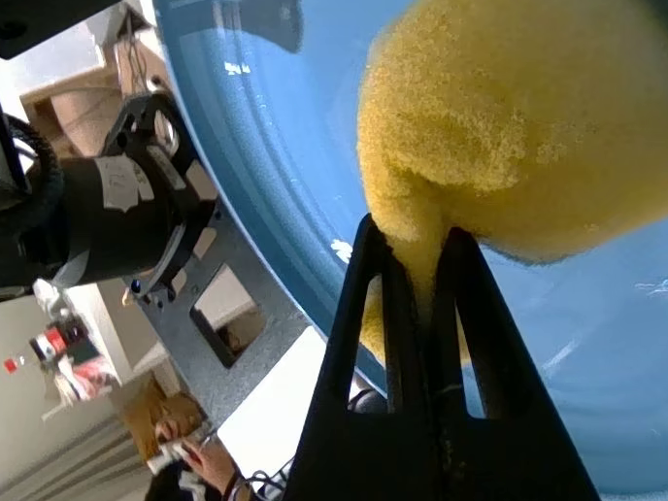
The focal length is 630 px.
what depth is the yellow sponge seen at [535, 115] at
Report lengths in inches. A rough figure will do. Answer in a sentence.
From where the picture was taken, the yellow sponge seen at [535, 115] is about 4 in away.
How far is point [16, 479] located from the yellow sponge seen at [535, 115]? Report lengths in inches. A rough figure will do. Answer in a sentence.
The segment joining point [16, 479] and the yellow sponge seen at [535, 115] has a length of 167 in.
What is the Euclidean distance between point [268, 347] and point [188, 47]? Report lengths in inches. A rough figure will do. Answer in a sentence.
Measured in 3D, the distance from point [268, 347] to point [188, 47] is 10 in.
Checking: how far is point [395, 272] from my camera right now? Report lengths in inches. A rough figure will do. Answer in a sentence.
Point [395, 272] sits 4 in from the camera.
